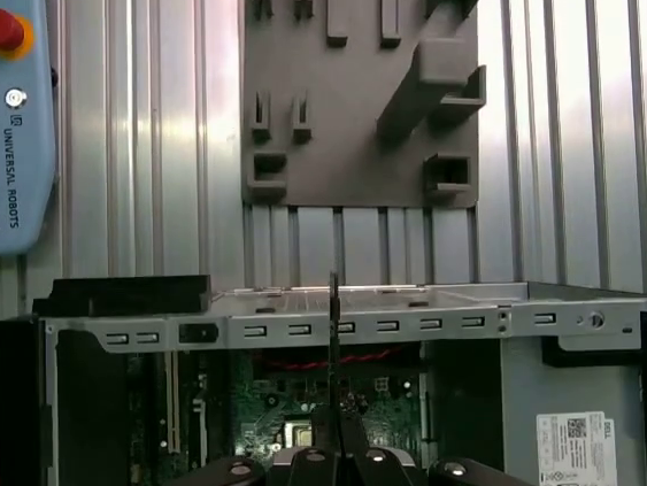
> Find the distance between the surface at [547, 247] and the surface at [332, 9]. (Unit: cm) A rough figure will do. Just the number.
28
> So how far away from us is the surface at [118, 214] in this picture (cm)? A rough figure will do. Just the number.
39
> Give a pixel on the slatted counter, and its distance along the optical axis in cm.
[149, 192], 39 centimetres
